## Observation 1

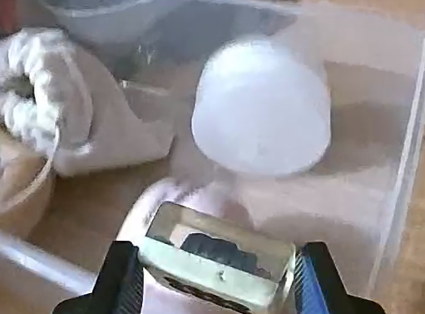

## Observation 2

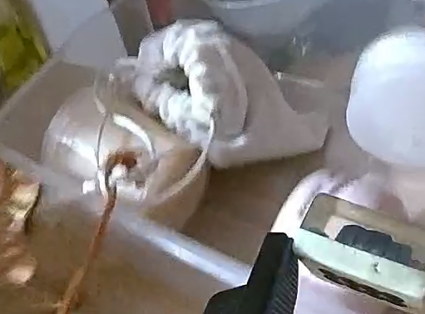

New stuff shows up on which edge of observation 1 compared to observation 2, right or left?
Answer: right
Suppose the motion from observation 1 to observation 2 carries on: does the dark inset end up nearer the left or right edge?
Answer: right
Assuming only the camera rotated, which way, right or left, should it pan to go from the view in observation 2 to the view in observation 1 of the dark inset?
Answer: right
